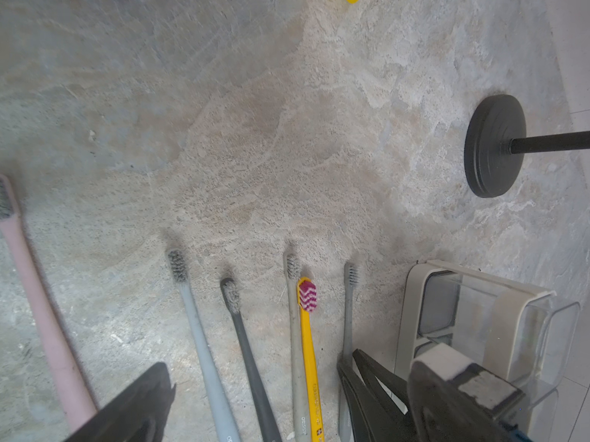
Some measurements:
- Give me the fingertip distance to the grey toothbrush at pixel x=226, y=427. Use meters. Tell me briefly.
- About 0.144 m from the grey toothbrush at pixel x=226, y=427.
- Say the depth of the black stand at pixel x=497, y=145. Use meters. Tell me briefly.
- It's 0.292 m away.
- Euclidean distance, fingertips → the yellow toothbrush at pixel x=305, y=287 (meters)? Tell me briefly.
- That's about 0.103 m.
- In the picture from the camera on the wrist, what's the up/down difference between the black stand at pixel x=497, y=145 and the gripper's direction line (meters)? Tell me briefly.
- Moving 0.033 m up aligns it.
- Is the black stand at pixel x=497, y=145 leftwards compared to the claw? Answer yes or no.
- No
